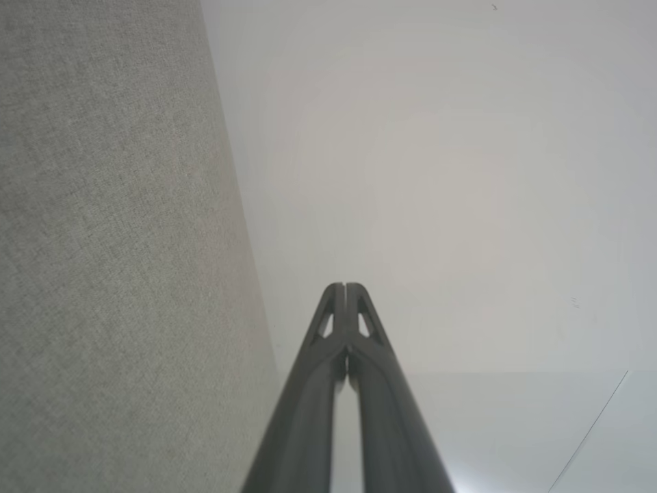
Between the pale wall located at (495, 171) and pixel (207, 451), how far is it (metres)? In the real scene, pixel (207, 451) and the pale wall located at (495, 171) are separated by 0.495 metres, point to point.
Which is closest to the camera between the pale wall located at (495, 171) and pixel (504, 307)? Depth-wise, of the pale wall located at (495, 171) and pixel (504, 307), the nearer is the pale wall located at (495, 171).
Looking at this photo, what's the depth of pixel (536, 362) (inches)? From the viewpoint of this photo, pixel (536, 362) is 25.0 inches away.
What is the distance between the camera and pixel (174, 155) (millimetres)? Seen from the camera, pixel (174, 155) lies at a depth of 255 millimetres.
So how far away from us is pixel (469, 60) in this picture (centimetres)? Pixel (469, 60) has a depth from the camera of 42.1 centimetres.
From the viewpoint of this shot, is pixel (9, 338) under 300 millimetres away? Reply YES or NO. YES
